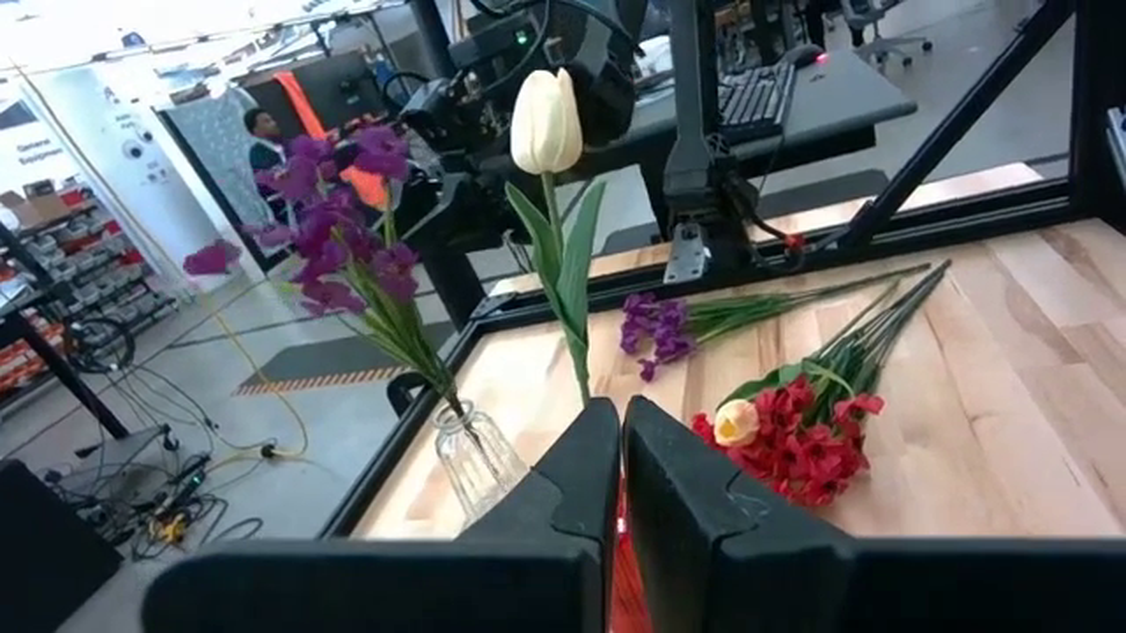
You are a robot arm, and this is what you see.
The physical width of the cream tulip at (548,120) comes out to 1.2 in.
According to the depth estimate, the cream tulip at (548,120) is 9.9 in from the camera.
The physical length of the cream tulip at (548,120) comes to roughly 1.8 in.
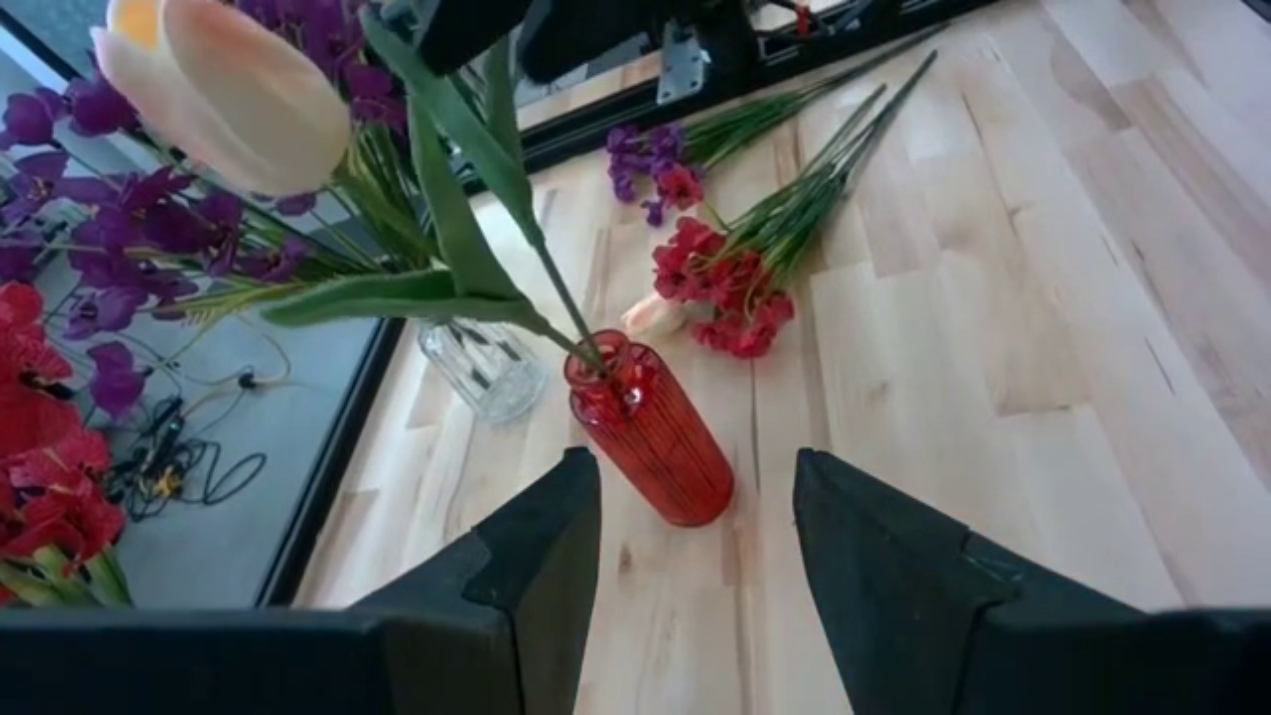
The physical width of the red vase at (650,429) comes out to 1.9 in.
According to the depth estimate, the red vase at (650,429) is 12.4 in from the camera.
